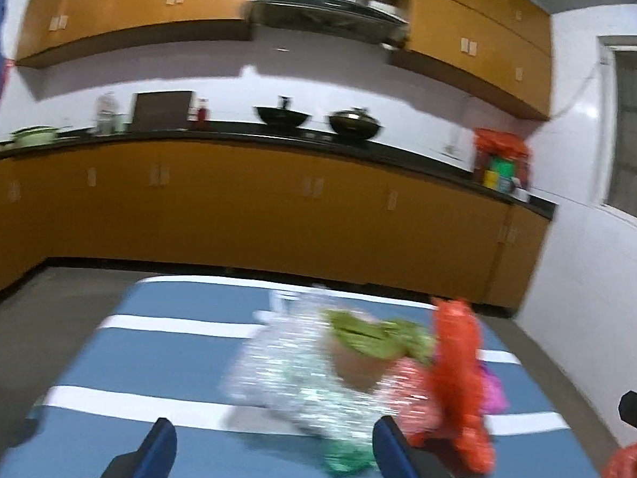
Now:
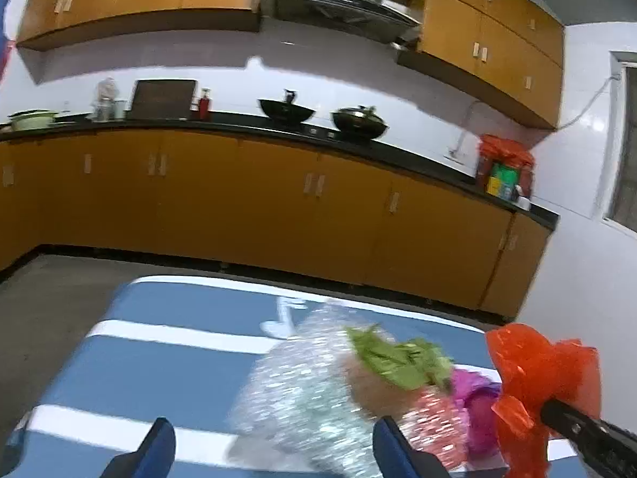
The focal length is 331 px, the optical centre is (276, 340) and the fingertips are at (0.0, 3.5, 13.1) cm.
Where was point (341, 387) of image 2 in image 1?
[322, 359]
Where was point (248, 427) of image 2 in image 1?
[240, 395]
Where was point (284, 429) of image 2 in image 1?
[268, 391]
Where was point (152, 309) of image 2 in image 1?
[155, 304]
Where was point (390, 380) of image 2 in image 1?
[363, 352]
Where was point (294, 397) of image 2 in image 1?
[279, 366]
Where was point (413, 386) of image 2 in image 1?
[386, 357]
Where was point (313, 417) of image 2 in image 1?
[294, 381]
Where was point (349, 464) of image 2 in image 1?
[330, 424]
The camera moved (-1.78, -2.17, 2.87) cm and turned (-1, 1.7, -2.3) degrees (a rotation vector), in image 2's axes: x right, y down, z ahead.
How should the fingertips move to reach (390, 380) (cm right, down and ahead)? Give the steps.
Match in image 1: (363, 352)
Lens distortion: too large to triangulate
Depth ≈ 20.0 cm
Right of the camera ≈ 7.2 cm
Down from the camera ≈ 2.6 cm
Offset = (right, down, depth) − fingertips = (7.2, 2.6, 20.0) − (0.0, 3.5, 13.1) = (7.2, -0.9, 6.9) cm
Would the fingertips close on that exact spot? no
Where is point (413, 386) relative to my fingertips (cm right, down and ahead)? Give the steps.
Match in image 1: (386, 357)
Lens distortion: too large to triangulate
Depth ≈ 20.5 cm
Right of the camera ≈ 9.1 cm
Down from the camera ≈ 3.1 cm
Offset = (right, down, depth) − fingertips = (9.1, 3.1, 20.5) − (0.0, 3.5, 13.1) = (9.1, -0.4, 7.4) cm
Would the fingertips close on that exact spot? no
